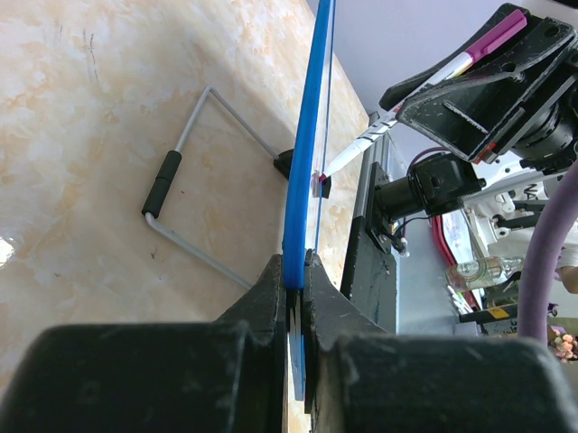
**fingertips to the marker, forward component along the gripper's pointing direction only?**
Around 15.8 cm forward.

**Along the approach vector, what's the offset from the TCP to the black grip?**
Close to 6.5 cm.

**Is the black grip located on the left relative to the gripper in this image?**
Yep

